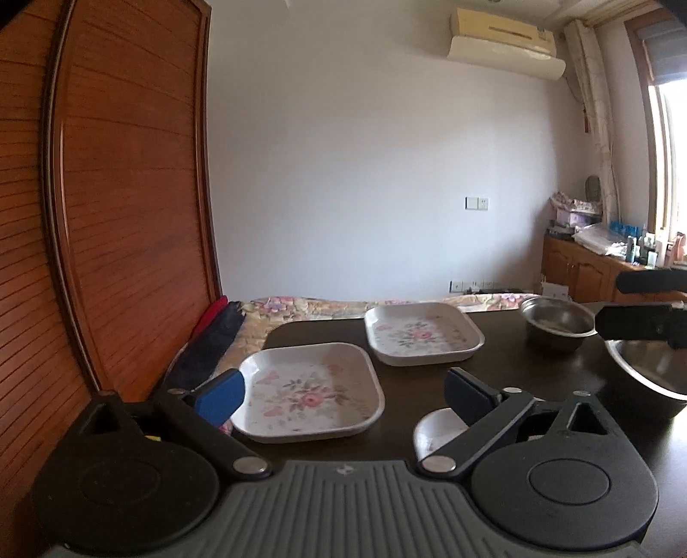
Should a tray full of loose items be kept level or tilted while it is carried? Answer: Level
Tell me the distance between the dark table seen at (430, 369) and pixel (389, 212). Round it. Answer: 1.7 meters
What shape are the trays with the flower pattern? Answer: Rectangular with rounded corners
How far from pixel (548, 378) is pixel (339, 104)? Round it. Answer: 1.9 meters
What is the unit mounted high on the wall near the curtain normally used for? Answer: It is used to cool or heat the air in the room.
